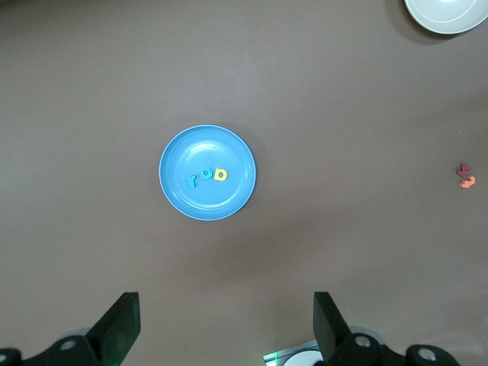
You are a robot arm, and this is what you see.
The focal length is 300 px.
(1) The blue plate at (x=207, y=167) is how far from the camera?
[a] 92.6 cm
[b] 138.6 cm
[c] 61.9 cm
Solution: [c] 61.9 cm
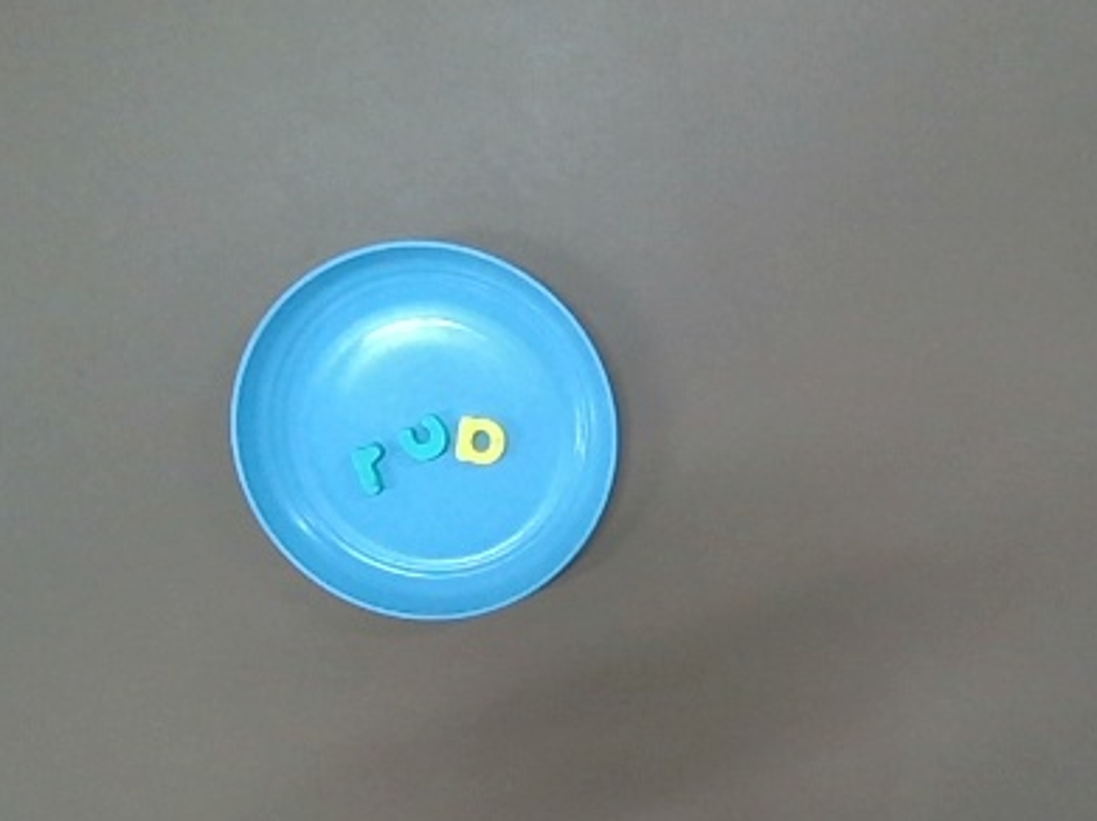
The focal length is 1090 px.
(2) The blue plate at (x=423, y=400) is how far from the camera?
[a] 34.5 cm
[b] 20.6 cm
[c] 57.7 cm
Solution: [c] 57.7 cm
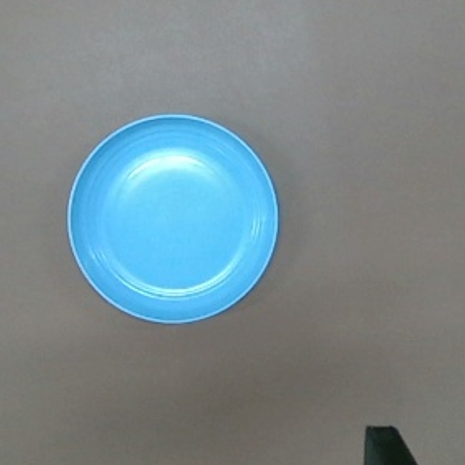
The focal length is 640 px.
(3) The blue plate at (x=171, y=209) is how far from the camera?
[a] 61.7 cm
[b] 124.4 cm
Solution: [a] 61.7 cm
